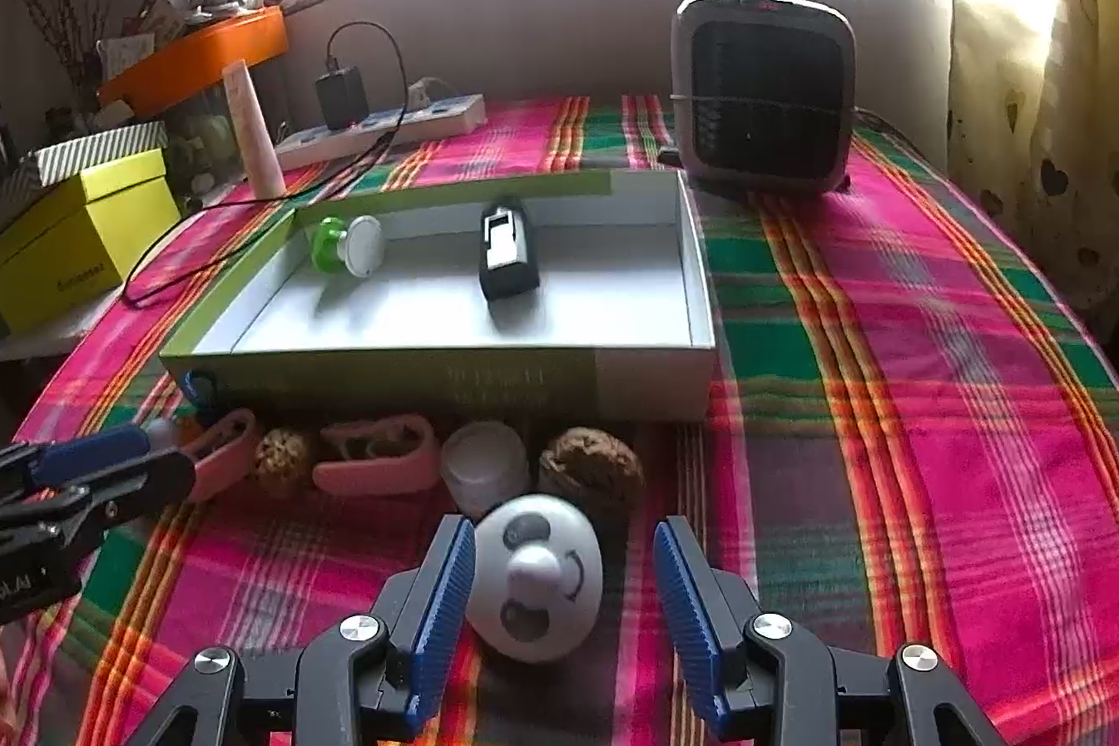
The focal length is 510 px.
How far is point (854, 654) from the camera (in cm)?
7.0
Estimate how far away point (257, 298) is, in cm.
26.0
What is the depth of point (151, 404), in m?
0.22
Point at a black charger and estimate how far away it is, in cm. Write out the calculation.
Location: (507, 251)
Edges: (481, 253), (531, 243)
Apparent size = √((531 - 481)² + (253 - 243)²) = 51 px
True size ≈ 2.4 cm
Depth = focal length × true size / apparent size = 510 × 2.4 / 51 = 24.0 cm
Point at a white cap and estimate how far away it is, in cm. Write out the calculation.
Location: (485, 476)
Edges: (446, 486), (525, 446)
Apparent size = √((525 - 446)² + (486 - 446)²) = 89 px
True size ≈ 2.7 cm
Depth = focal length × true size / apparent size = 510 × 2.7 / 89 = 15.5 cm
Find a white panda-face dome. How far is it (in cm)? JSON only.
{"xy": [539, 580], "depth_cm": 11.9}
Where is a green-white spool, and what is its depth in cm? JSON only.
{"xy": [352, 245], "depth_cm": 25.2}
